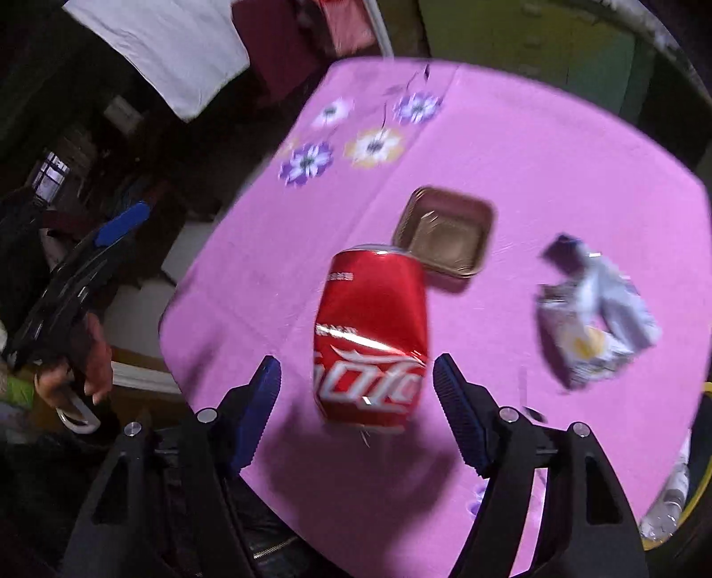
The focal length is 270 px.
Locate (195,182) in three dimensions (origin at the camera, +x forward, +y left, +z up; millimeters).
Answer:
(1312, 924, 651)

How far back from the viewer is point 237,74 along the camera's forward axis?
0.69 metres

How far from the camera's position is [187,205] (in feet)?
4.44

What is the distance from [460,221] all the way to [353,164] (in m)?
0.14

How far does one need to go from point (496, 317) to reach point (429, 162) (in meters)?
0.17

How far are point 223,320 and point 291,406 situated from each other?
11.6 cm

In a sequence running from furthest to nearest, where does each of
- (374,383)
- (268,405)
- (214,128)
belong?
1. (214,128)
2. (374,383)
3. (268,405)

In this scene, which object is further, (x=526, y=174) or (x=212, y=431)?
(x=526, y=174)

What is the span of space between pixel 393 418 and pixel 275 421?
11.9cm

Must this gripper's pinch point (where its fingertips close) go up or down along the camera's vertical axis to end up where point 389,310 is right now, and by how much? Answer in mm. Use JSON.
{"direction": "up", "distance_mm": 29}

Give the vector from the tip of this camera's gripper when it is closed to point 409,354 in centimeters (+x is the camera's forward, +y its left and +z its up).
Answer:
(0.3, -2.6, 0.7)

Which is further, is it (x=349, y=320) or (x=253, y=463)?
(x=253, y=463)

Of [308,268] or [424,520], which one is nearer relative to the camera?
[424,520]

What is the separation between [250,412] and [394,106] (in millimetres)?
362

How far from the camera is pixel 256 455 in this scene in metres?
0.20

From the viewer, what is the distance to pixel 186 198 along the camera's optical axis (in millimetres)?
1323

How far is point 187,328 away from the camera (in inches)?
10.61

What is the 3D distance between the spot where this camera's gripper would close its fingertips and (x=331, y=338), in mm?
20

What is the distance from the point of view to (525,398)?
0.511 ft

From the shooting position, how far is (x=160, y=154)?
1.03 metres

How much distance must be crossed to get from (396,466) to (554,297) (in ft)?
0.55

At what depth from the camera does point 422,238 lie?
0.22 meters

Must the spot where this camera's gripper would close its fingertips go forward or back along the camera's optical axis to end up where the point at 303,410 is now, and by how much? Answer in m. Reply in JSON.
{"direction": "forward", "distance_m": 0.072}

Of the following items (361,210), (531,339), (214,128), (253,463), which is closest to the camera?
(531,339)

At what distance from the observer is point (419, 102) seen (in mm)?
282

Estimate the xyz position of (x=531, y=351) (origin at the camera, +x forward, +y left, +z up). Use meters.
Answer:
(0.165, -0.126, -0.041)

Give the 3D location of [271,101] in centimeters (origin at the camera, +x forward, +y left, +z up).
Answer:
(95.6, 36.6, 84.7)
